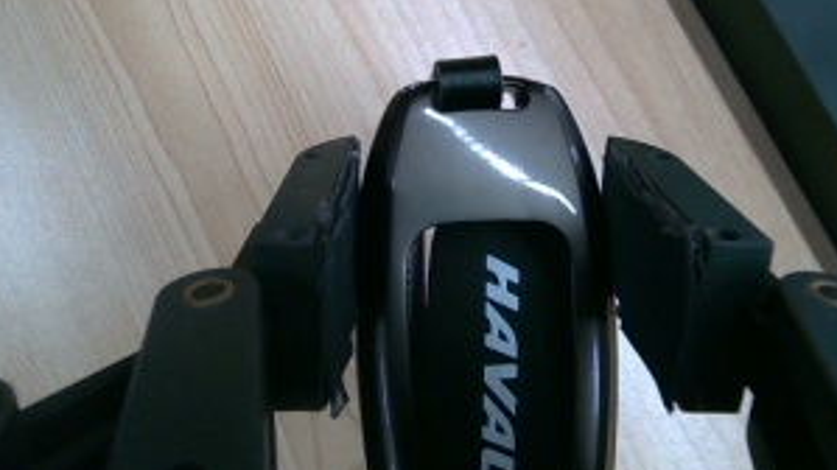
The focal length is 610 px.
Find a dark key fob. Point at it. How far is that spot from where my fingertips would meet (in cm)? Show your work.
Where the fingertips would meet: at (478, 186), depth ~ 11.2 cm
Dark key fob: at (485, 342), depth ~ 8.6 cm
Forward = object depth - fingertip depth = 8.6 - 11.2 = -2.6 cm
Right of the fingertips ~ -0.1 cm
Down from the fingertips ~ 2.1 cm
Straight-line distance = sqrt(forward**2 + right**2 + down**2) = sqrt((-2.6)**2 + (-0.1)**2 + 2.1**2) = 3.3 cm
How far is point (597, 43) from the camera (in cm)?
20.1
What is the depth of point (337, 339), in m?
0.074
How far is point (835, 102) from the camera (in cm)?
20.5
